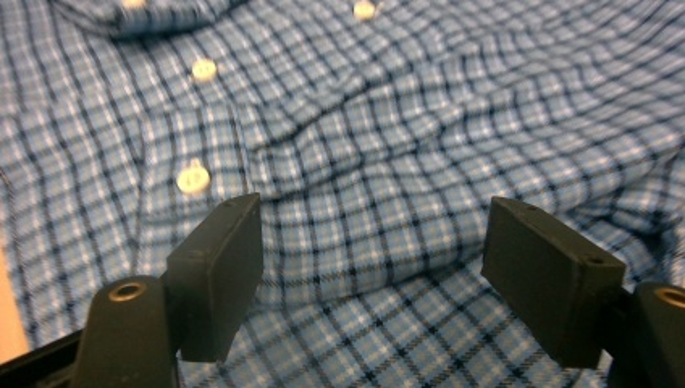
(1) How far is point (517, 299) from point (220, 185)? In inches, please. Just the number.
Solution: 3.5
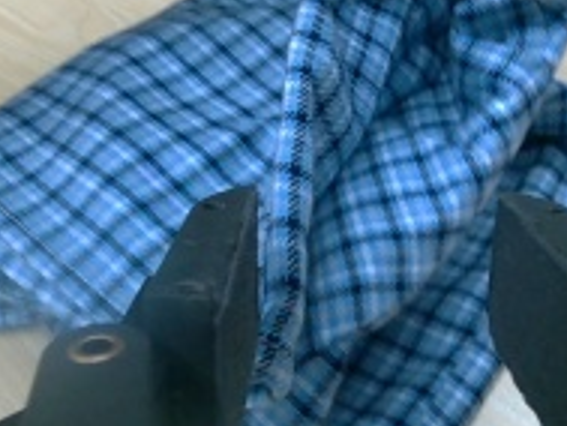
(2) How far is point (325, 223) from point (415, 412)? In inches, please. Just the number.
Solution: 2.0
